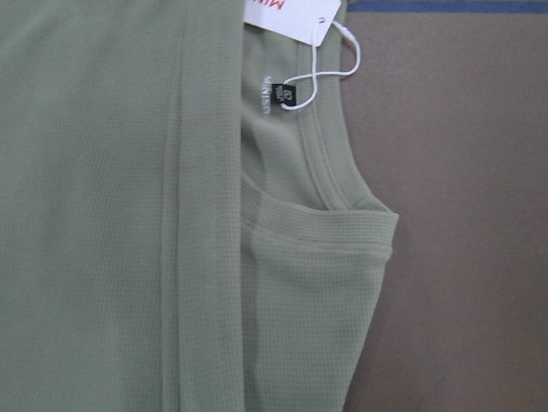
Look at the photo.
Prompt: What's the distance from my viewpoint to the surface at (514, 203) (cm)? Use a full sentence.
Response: Looking through the camera, the surface at (514, 203) is about 23.2 centimetres away.

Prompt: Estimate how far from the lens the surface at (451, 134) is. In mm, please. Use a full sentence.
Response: The surface at (451, 134) has a depth from the camera of 245 millimetres.

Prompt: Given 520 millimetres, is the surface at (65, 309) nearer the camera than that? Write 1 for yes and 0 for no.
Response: 1

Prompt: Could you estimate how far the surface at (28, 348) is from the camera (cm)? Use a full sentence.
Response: The estimated depth of the surface at (28, 348) from the camera is 20.5 centimetres.

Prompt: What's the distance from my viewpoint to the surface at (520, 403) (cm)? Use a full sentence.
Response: In this image, the depth of the surface at (520, 403) is roughly 20.0 centimetres.

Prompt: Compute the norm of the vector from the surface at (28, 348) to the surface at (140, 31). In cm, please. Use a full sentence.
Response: The real-world distance between the surface at (28, 348) and the surface at (140, 31) is approximately 19.1 centimetres.

